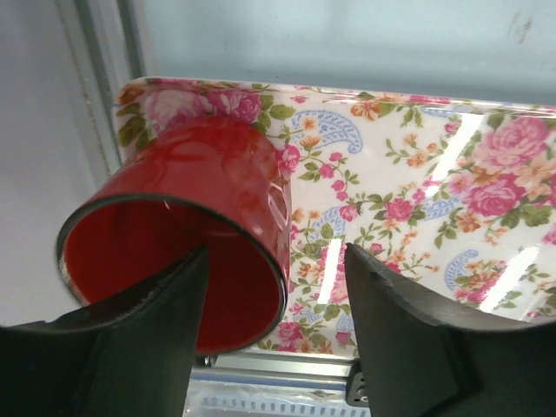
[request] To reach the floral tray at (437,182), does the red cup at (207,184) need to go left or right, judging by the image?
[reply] right
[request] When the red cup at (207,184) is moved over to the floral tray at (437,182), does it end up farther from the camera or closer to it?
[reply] farther
